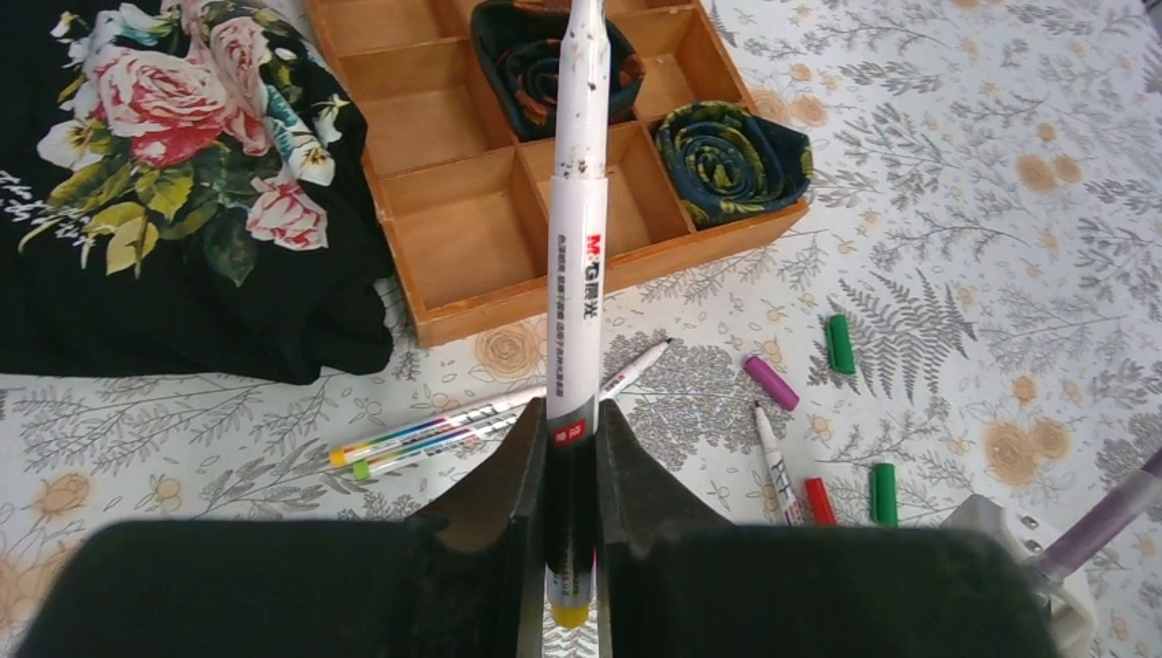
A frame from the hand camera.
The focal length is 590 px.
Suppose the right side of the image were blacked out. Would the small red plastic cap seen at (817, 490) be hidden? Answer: Yes.
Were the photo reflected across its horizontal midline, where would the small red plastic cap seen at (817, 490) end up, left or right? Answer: Right.
